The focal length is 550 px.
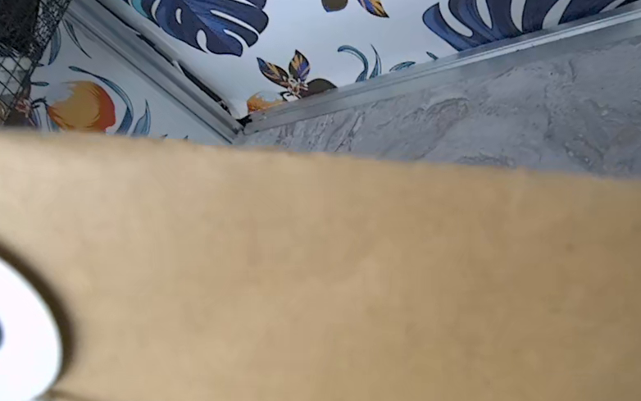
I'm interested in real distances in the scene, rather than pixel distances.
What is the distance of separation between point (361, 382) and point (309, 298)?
0.013 m

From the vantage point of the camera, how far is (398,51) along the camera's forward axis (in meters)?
0.695

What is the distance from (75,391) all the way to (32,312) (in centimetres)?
1.3

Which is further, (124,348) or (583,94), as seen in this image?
(583,94)

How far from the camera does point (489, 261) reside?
0.199ft

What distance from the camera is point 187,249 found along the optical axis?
6.8 cm

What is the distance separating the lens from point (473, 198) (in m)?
0.059

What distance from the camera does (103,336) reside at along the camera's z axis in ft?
0.245

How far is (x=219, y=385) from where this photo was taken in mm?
74

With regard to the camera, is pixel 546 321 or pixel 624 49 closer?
pixel 546 321

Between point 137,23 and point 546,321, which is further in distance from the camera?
point 137,23

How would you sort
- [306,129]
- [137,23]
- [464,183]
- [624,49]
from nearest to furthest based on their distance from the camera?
1. [464,183]
2. [624,49]
3. [306,129]
4. [137,23]

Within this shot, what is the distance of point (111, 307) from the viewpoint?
0.239 ft

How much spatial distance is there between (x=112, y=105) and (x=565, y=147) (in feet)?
1.975

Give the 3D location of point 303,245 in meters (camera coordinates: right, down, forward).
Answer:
(-0.002, 0.005, 0.064)

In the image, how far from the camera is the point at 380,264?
6.3 centimetres

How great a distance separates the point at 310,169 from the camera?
62 millimetres

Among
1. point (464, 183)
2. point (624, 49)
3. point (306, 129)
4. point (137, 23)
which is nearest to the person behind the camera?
point (464, 183)

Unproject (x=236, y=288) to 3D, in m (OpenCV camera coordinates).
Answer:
(-0.010, 0.010, 0.068)

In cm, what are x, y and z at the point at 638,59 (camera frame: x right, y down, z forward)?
(27.5, -11.1, 47.2)
